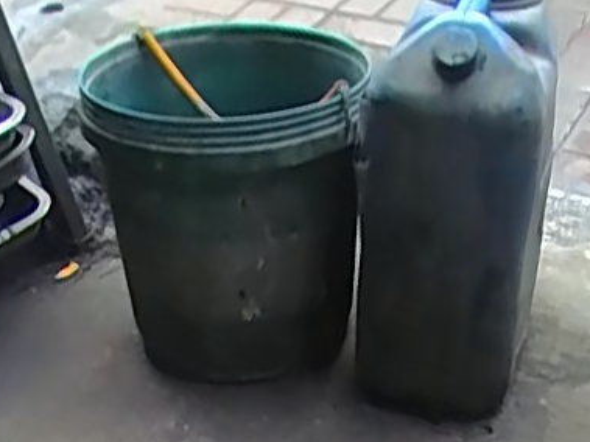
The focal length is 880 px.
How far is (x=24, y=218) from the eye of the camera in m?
1.117

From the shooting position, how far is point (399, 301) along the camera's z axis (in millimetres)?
939

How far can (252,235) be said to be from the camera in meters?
0.913

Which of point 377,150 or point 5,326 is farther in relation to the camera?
point 5,326

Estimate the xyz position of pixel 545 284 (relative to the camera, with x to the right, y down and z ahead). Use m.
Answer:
(0.358, 0.090, 1.239)

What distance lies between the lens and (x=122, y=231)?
98.6 cm

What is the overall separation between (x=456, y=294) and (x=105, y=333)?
485mm

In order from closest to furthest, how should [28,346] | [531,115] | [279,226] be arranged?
[531,115]
[279,226]
[28,346]

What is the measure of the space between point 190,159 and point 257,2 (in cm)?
134.1

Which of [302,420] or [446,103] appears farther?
[302,420]

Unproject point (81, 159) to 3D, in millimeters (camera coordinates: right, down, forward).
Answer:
(-313, -90, 1331)

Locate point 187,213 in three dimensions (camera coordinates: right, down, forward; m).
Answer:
(-0.106, -0.007, 0.883)

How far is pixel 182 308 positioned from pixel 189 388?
0.125 m

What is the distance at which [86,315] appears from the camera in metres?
1.180

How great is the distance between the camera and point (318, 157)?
0.872m

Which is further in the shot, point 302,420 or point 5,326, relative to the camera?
point 5,326

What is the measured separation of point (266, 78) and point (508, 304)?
43.0 centimetres

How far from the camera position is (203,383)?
1.043m

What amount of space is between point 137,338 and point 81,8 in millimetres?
1370

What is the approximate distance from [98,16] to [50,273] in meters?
1.141

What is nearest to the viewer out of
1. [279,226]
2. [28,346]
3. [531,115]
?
[531,115]

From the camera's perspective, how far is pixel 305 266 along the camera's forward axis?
96.4cm

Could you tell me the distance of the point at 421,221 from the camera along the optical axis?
0.857 meters
